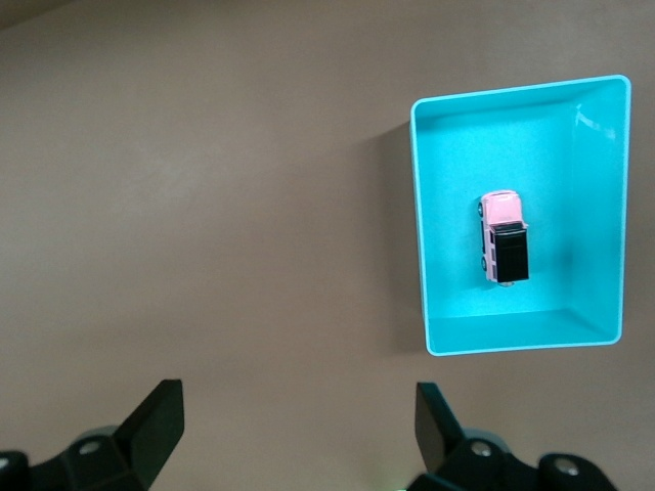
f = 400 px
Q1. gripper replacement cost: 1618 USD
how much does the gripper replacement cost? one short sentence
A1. The gripper replacement costs 1618 USD.

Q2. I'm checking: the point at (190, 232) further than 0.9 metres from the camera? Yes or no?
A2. no

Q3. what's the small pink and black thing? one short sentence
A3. It's a toy car.

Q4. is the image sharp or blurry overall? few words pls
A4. Fairly sharp overall

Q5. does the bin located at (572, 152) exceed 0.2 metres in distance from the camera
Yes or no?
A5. yes

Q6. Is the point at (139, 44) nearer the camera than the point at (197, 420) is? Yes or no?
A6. yes

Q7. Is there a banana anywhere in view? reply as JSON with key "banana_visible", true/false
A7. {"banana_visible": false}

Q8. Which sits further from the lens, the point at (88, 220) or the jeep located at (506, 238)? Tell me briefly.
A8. The point at (88, 220) is the farther one.

